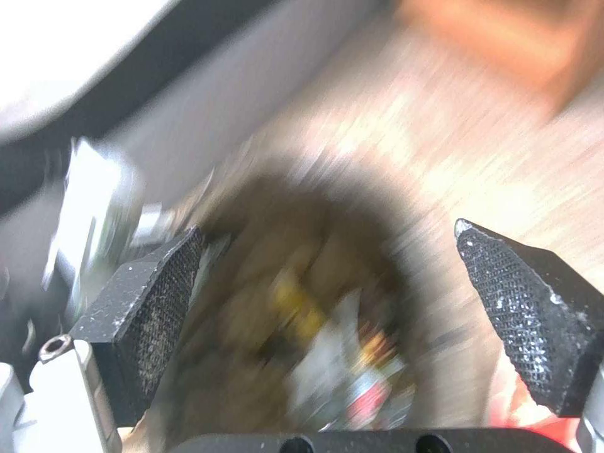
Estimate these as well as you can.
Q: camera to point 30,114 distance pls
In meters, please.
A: 0.476 m
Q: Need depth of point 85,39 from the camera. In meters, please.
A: 0.453 m
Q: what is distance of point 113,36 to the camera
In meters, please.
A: 0.467 m
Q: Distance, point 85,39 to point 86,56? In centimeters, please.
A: 2.0 cm
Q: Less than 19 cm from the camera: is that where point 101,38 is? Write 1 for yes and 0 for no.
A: 0
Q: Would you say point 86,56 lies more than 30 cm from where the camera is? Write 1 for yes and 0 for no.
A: 1
